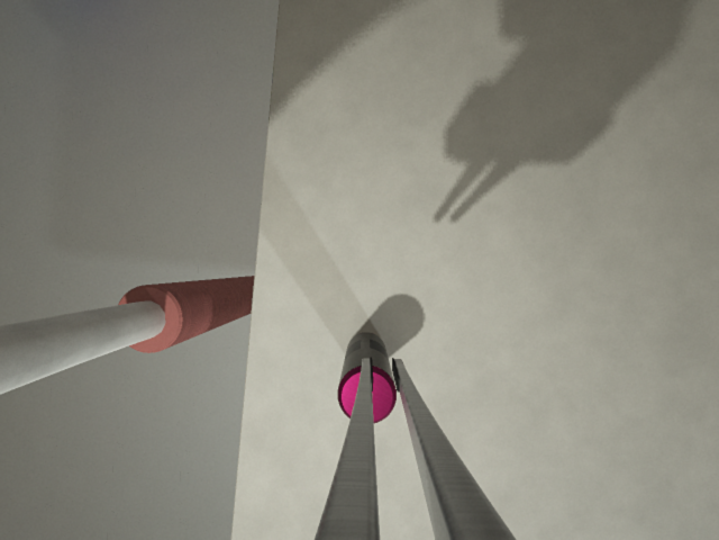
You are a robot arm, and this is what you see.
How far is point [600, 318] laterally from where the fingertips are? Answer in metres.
right by 0.304
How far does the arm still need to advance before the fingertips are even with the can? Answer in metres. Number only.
0.089
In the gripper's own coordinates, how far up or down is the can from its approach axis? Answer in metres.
down by 0.044
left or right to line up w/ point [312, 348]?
left
